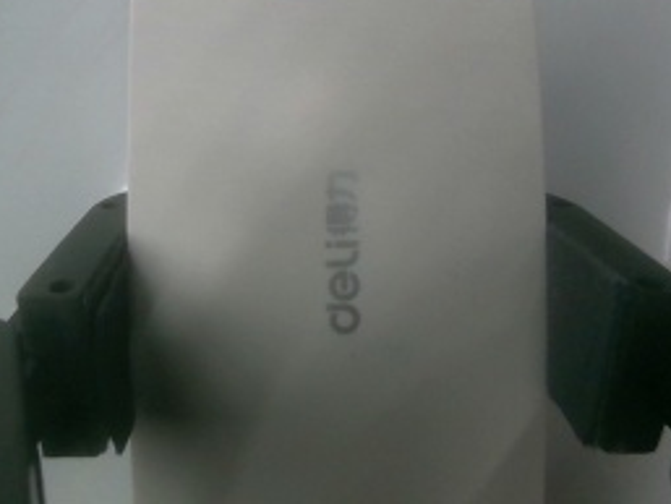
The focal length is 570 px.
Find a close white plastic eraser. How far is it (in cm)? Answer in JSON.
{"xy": [338, 178], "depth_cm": 8.5}
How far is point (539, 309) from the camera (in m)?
0.085
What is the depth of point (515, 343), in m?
0.084
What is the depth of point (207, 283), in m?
0.084
